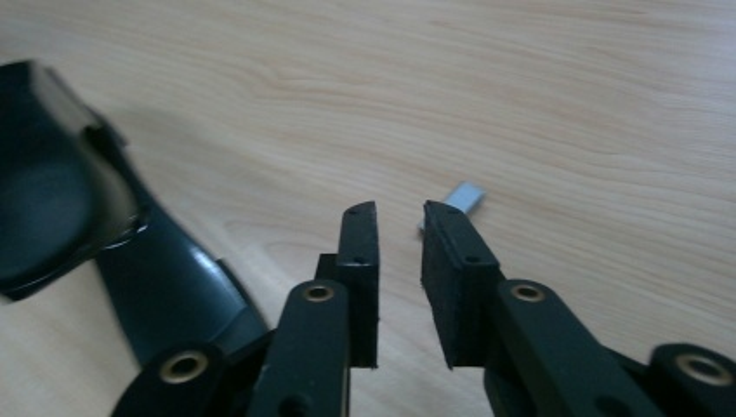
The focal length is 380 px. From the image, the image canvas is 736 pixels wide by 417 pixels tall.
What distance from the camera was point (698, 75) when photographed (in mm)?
227

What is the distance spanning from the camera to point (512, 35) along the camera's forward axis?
0.900 ft

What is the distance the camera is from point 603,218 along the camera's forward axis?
177 millimetres

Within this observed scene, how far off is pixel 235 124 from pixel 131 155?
6.9 cm

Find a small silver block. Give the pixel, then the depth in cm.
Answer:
(464, 198), 18.0 cm

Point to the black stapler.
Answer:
(78, 216)

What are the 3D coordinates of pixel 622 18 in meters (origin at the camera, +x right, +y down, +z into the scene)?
(0.185, -0.138, 0.272)

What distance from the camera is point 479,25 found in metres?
0.288

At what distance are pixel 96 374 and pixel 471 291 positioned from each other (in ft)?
0.555

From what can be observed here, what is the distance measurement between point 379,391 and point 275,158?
14.2 cm

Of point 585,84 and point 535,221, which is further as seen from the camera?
point 585,84

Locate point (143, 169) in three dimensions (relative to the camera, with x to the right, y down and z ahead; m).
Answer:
(-0.140, -0.024, 0.234)

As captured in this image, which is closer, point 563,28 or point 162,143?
point 162,143

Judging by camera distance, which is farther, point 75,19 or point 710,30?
point 75,19

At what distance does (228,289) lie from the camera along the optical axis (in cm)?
16.3

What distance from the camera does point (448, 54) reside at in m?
0.269

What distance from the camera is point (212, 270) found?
170mm

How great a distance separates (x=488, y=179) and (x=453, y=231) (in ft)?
0.400

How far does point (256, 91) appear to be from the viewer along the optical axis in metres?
0.269
